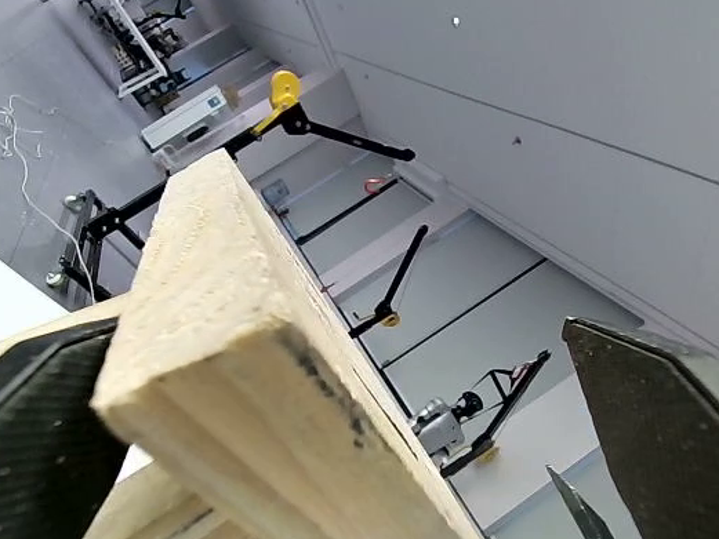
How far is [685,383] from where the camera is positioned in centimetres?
6.0

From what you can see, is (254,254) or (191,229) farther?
(191,229)

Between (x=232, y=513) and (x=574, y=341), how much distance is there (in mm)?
78

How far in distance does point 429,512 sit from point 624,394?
0.04 metres

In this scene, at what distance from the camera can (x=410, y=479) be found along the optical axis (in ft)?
0.24

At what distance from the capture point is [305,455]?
0.06m

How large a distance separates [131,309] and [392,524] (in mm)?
63

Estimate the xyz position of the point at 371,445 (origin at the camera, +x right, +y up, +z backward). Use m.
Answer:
(0.002, -0.028, -0.064)

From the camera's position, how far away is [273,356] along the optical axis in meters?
0.06

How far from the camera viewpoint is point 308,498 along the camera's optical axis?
0.07m

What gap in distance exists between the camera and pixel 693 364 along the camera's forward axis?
0.06 metres

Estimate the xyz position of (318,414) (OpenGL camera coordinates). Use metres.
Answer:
(-0.006, -0.021, -0.059)

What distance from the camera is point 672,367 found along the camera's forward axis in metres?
0.06

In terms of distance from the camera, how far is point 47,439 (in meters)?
0.06

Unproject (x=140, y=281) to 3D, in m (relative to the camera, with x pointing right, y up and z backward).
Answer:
(-0.044, -0.003, -0.086)

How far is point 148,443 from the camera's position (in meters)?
0.06

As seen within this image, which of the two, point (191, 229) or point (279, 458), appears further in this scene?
point (191, 229)

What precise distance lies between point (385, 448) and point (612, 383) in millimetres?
47

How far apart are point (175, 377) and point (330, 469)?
0.03 metres

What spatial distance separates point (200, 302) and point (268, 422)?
0.074 feet
